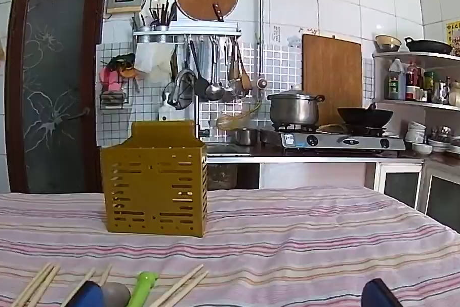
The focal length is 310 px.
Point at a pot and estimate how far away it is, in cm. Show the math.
Pixel: (293, 107)
Opposite edges: (270, 107), (318, 107)
Size in the image = 318 - 270 = 48 px
Physical size ≈ 23.5 cm
Depth = focal length × physical size / size in the image = 310 × 23.5 / 48 = 151.8 cm
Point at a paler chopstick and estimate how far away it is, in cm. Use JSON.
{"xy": [163, 304], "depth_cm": 28.1}
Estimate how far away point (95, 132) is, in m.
1.66
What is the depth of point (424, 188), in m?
1.42
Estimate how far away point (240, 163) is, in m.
1.35
